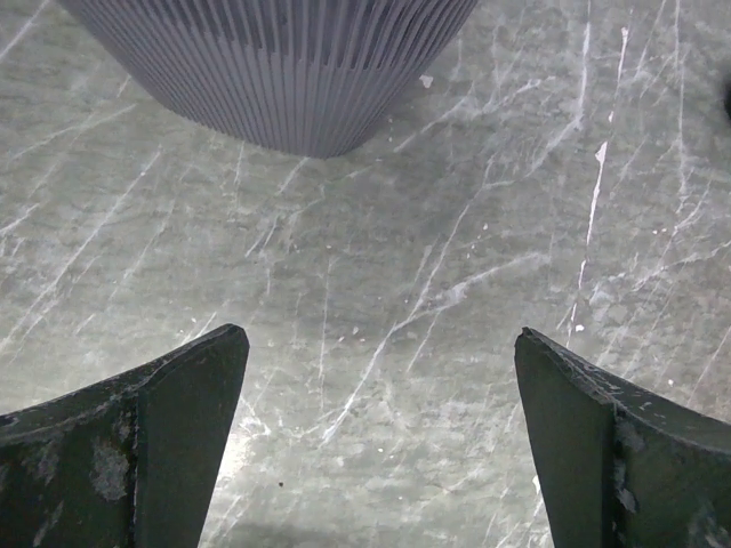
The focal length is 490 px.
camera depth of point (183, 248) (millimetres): 391
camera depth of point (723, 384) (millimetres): 460
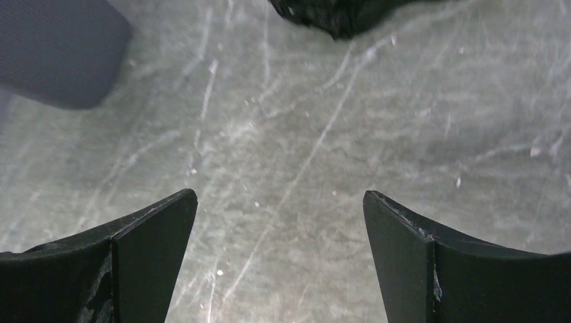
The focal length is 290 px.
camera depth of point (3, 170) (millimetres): 565
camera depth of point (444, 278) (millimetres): 72
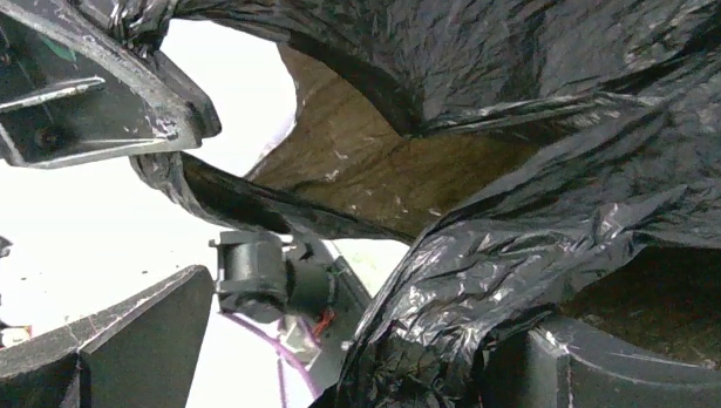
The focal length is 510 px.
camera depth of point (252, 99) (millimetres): 749
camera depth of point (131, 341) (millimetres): 97
